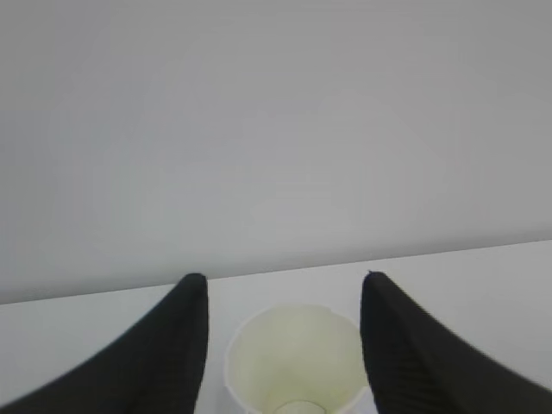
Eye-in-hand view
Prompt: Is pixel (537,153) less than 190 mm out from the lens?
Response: No

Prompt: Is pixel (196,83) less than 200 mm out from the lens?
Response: No

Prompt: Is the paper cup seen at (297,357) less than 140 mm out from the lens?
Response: No

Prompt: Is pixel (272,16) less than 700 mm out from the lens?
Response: Yes

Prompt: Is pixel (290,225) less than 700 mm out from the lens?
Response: Yes

